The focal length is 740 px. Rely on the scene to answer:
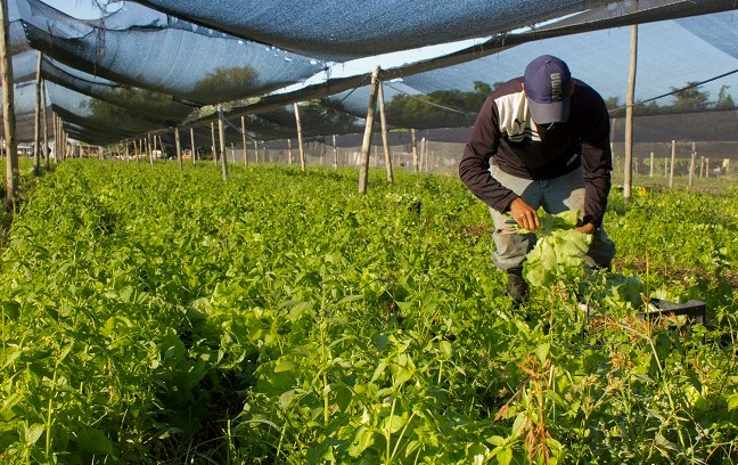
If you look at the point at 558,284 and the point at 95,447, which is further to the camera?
the point at 558,284

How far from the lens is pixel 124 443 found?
2.08 metres

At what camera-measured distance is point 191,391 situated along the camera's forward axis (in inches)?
98.7

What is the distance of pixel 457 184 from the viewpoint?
1325cm

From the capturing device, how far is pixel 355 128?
2202 cm

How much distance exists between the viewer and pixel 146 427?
2.22 m

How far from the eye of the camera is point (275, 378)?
7.28 feet

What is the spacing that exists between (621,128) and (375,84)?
43.4 ft

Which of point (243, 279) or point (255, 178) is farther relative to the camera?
point (255, 178)

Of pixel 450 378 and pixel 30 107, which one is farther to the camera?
pixel 30 107

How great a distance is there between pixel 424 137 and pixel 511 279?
20.4 metres

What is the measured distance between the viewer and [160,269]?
3.01 m

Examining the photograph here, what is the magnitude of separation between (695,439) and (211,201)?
638 cm

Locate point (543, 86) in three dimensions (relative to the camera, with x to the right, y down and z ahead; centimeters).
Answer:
(67, -56, 283)

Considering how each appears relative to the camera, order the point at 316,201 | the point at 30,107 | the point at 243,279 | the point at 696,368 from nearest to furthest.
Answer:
the point at 696,368, the point at 243,279, the point at 316,201, the point at 30,107

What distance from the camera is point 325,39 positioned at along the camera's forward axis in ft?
24.2

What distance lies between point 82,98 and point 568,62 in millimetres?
14461

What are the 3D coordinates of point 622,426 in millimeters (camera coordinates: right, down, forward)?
(585, 448, 1701)

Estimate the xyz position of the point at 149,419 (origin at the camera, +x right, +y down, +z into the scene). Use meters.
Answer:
(-0.68, 0.58, 2.27)

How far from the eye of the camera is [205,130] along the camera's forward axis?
33.0 meters

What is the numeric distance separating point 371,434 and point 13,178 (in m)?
8.39

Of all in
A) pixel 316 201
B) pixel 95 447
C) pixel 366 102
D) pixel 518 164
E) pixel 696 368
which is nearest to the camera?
pixel 95 447

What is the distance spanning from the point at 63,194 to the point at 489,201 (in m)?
5.03
